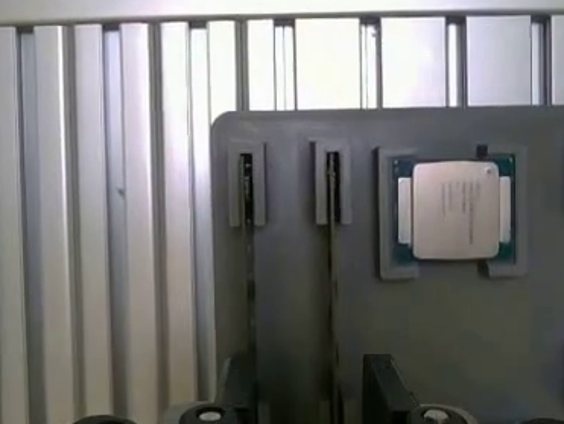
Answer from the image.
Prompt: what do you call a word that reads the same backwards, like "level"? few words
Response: a palindrome

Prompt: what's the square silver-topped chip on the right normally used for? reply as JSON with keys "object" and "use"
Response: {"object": "processor", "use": "running a computer's instructions and calculations"}

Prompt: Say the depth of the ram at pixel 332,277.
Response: 0.269 metres

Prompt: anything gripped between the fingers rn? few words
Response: nothing gripped, fingers look open

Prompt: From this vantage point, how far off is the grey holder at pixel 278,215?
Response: 0.270 metres

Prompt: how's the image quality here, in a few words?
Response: a bit soft and grainy

